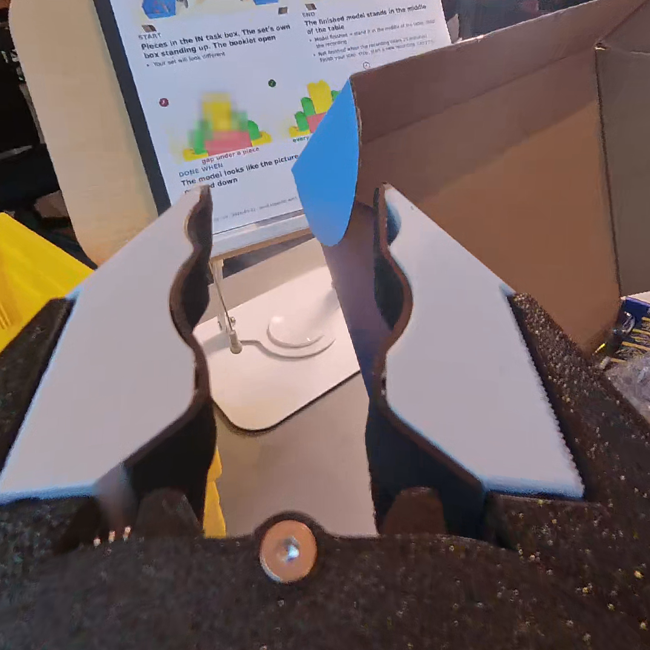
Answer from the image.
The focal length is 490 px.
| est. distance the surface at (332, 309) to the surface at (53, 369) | 470 mm |
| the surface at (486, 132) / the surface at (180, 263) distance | 235 mm |
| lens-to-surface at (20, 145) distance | 1921 mm |
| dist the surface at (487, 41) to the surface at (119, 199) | 264 mm |
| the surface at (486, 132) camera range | 273 mm |
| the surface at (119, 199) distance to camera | 338 mm |
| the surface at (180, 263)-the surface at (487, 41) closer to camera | the surface at (180, 263) |
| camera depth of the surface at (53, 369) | 78 mm |
